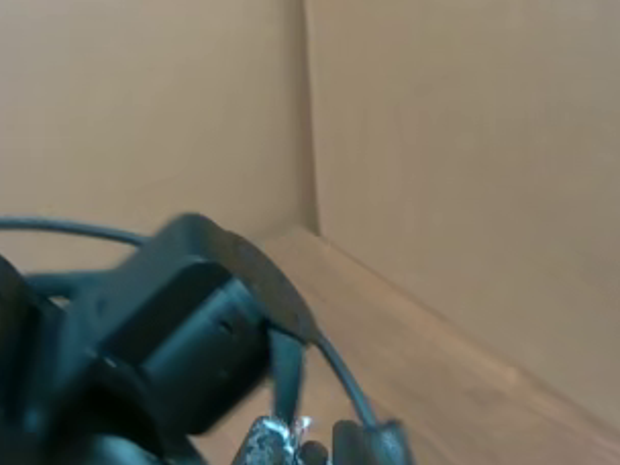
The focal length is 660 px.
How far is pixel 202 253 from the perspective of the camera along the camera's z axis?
234 millimetres

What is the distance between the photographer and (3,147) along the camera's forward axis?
0.864 meters

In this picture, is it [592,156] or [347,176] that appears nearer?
[592,156]

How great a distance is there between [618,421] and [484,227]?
0.258 meters

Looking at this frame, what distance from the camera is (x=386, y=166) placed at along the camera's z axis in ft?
2.973

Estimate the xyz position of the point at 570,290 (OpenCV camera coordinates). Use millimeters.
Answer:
(283, 63, 713)

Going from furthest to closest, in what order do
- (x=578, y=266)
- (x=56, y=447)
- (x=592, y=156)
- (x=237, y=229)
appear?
(x=237, y=229) > (x=578, y=266) > (x=592, y=156) > (x=56, y=447)

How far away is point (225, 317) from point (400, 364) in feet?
2.145

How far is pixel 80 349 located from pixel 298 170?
0.912m

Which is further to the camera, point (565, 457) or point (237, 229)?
point (237, 229)

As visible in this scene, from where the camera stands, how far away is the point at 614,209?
63.2cm

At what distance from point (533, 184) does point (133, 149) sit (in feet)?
1.855

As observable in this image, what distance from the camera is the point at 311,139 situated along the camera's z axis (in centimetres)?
105.8

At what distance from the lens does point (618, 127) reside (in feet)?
1.961

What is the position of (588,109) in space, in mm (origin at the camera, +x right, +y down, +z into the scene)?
(265, -117, 618)

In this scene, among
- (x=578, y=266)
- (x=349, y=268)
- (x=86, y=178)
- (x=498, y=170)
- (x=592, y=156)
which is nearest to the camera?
(x=592, y=156)

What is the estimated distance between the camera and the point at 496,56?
685mm

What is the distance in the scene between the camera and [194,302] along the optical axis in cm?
23.5

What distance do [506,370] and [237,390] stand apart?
653 millimetres

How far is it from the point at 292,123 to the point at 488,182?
0.430 meters

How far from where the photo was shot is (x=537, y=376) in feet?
2.637

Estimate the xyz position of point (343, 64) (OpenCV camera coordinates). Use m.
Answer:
(0.047, -0.232, 0.904)

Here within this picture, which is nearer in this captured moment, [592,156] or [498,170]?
[592,156]
